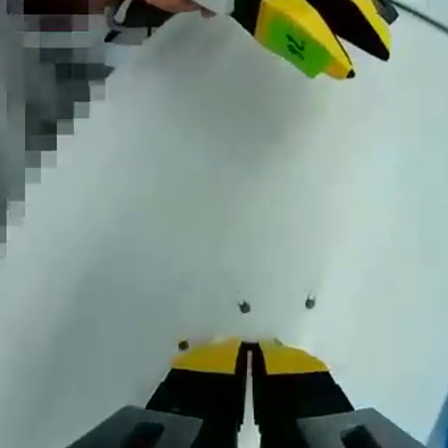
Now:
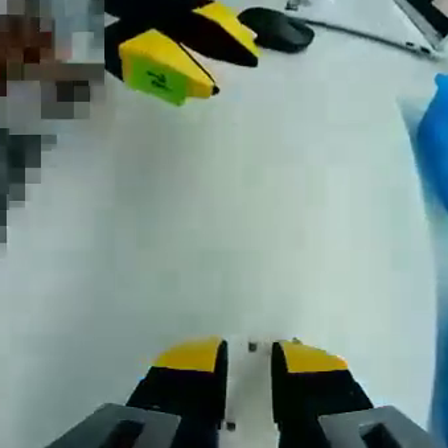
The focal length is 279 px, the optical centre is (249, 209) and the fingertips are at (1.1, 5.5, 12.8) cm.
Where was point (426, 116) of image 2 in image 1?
out of view
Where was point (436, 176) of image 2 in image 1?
out of view
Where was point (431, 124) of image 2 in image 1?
out of view
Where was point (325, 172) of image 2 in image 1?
[388, 161]
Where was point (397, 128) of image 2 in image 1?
out of view
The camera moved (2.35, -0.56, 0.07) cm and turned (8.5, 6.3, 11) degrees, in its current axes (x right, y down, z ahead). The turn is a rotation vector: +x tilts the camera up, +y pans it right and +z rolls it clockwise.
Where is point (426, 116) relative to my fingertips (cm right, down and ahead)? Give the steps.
Same point in image 1: out of view, so can't triangulate
Depth by eye ~ 21.1 cm
Right of the camera ~ 16.4 cm
Down from the camera ~ -8.6 cm
From the fingertips = (right, down, depth) - fingertips = (16.4, -8.6, 21.1) - (1.1, 5.5, 12.8) = (15.3, -14.1, 8.3) cm
Between the fingers? no
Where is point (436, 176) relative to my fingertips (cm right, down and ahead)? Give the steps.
Same point in image 1: out of view, so can't triangulate
Depth by eye ~ 18.9 cm
Right of the camera ~ 15.3 cm
Down from the camera ~ -2.7 cm
From the fingertips = (right, down, depth) - fingertips = (15.3, -2.7, 18.9) - (1.1, 5.5, 12.8) = (14.2, -8.2, 6.1) cm
Between the fingers? no
